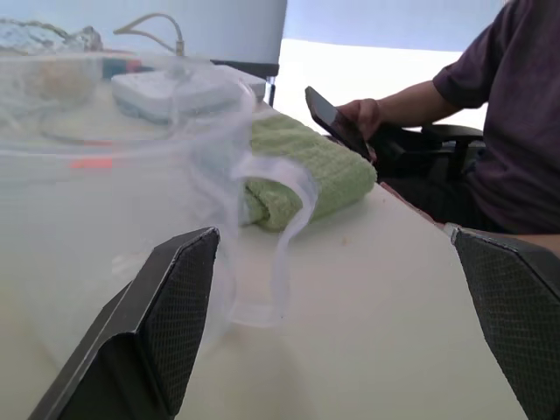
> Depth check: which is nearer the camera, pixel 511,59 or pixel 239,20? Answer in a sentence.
Pixel 511,59 is nearer.
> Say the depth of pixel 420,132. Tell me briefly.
32.5 inches from the camera.
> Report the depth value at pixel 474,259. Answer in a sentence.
That's 3.5 inches.
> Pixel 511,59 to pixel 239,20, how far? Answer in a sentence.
That's roughly 22.8 inches.
